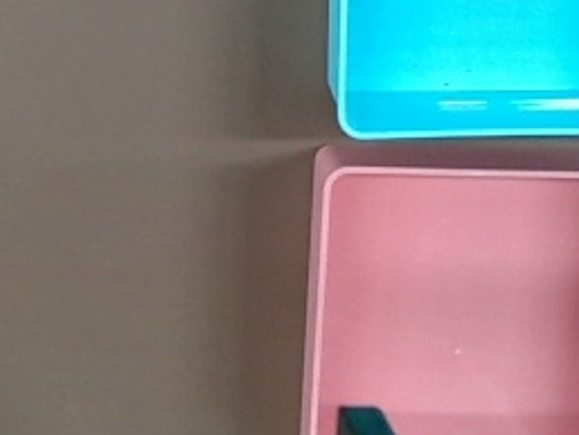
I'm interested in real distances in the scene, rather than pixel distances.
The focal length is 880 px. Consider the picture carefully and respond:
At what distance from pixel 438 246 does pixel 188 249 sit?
0.180 m

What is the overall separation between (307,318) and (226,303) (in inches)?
2.40

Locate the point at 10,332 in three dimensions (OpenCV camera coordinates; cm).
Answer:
(-21.0, 8.7, 64.6)

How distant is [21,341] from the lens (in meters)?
0.649

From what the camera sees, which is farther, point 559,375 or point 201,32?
point 559,375

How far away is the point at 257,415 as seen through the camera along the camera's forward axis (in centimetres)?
68.7

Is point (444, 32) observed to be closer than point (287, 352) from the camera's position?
Yes

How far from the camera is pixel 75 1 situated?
0.576 m

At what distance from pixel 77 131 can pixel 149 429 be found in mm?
238

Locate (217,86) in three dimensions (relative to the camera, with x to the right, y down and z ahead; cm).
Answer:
(-5.1, -9.2, 60.6)

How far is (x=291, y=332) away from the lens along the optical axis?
0.669 metres

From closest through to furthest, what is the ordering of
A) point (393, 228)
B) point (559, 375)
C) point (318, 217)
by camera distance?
1. point (318, 217)
2. point (393, 228)
3. point (559, 375)

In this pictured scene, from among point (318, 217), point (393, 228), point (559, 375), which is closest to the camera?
point (318, 217)

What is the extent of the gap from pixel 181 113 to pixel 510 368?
30.9 cm

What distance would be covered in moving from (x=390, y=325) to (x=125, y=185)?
22.1 cm

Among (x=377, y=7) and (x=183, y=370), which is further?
(x=183, y=370)

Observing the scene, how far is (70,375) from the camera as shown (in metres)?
0.661

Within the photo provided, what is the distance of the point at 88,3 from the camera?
1.895 feet

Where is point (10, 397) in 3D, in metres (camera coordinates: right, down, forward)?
(-0.214, 0.138, 0.662)

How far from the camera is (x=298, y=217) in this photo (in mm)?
642

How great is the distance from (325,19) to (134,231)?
0.203 m

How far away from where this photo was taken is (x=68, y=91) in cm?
59.4

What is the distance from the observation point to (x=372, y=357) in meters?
0.681
